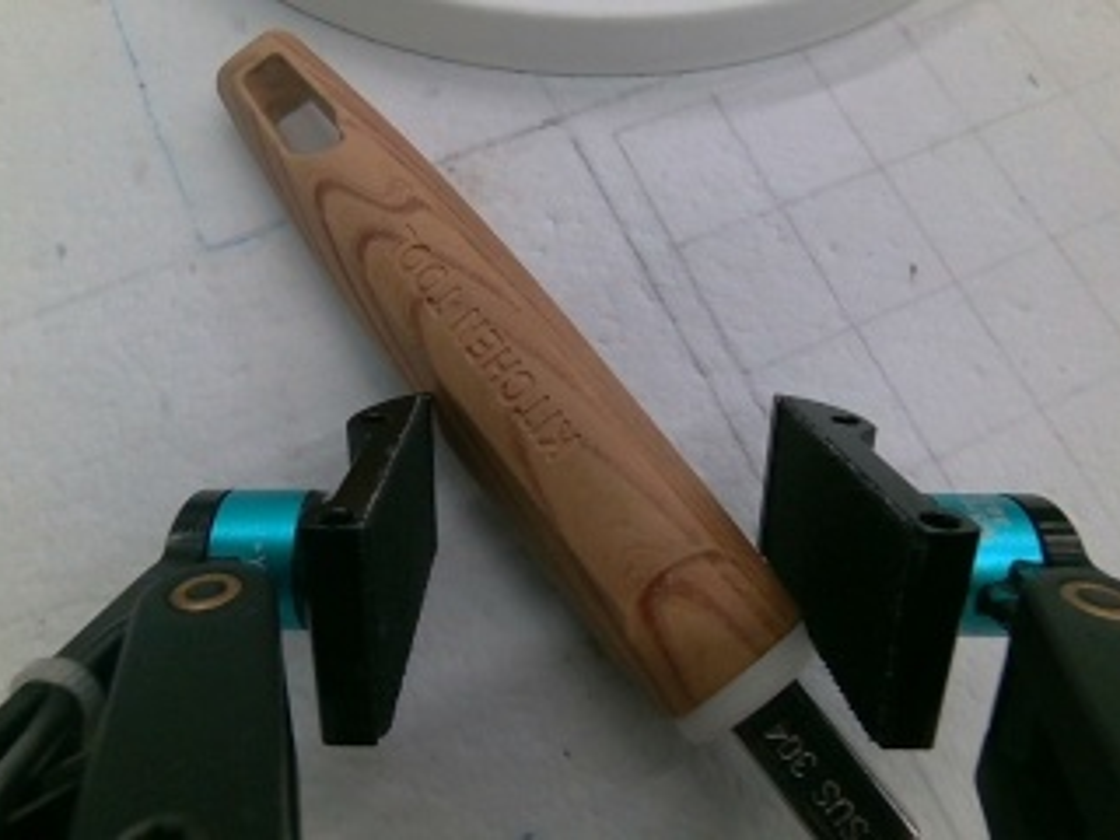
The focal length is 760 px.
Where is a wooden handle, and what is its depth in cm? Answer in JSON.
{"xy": [659, 568], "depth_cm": 9.5}
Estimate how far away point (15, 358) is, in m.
0.115
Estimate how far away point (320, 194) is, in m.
0.113
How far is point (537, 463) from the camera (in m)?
0.099
